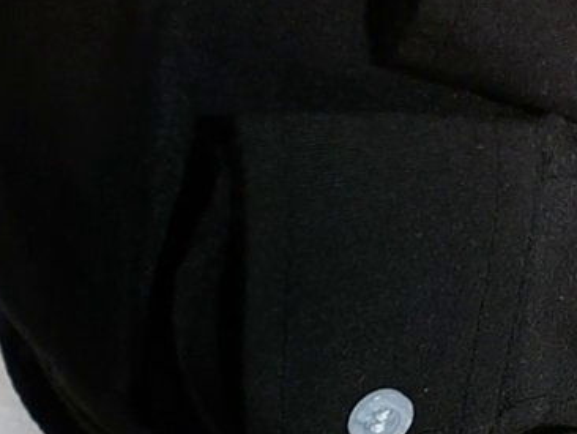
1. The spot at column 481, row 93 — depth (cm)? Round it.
Approximately 8 centimeters.
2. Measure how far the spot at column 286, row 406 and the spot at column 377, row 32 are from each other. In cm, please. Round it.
Approximately 6 centimeters.
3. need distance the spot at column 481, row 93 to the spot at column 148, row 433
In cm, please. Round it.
Approximately 7 centimeters.
